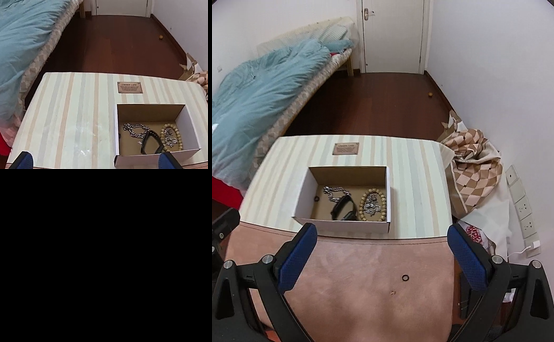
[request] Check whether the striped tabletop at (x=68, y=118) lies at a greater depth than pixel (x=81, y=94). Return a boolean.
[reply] false
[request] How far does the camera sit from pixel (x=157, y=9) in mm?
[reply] 2012 millimeters
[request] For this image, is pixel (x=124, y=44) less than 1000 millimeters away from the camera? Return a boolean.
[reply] false
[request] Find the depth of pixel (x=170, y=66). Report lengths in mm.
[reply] 1338 millimeters
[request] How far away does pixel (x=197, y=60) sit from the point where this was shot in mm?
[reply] 1173 millimeters
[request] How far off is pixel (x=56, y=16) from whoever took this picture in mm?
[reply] 822 millimeters
